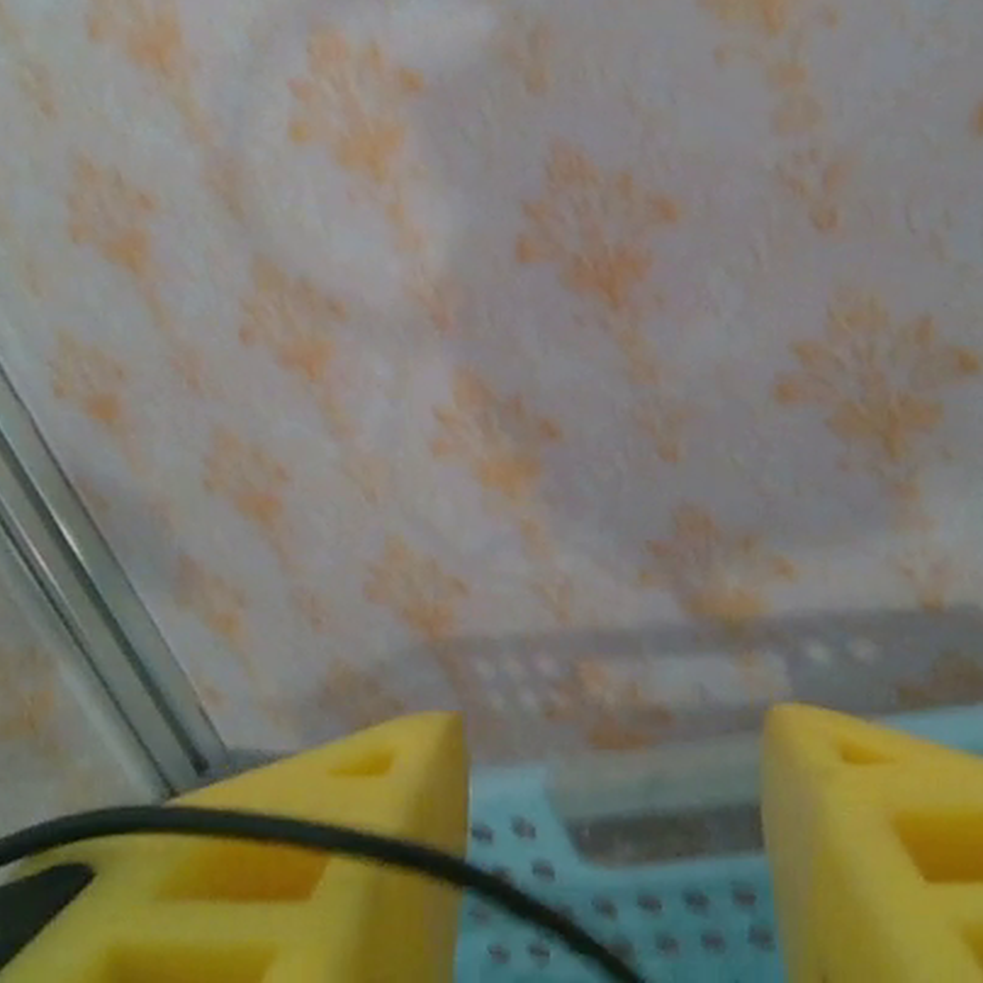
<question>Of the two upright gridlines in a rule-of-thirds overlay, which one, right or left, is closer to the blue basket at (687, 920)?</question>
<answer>right</answer>
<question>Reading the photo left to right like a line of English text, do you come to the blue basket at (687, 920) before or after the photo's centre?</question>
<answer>after</answer>
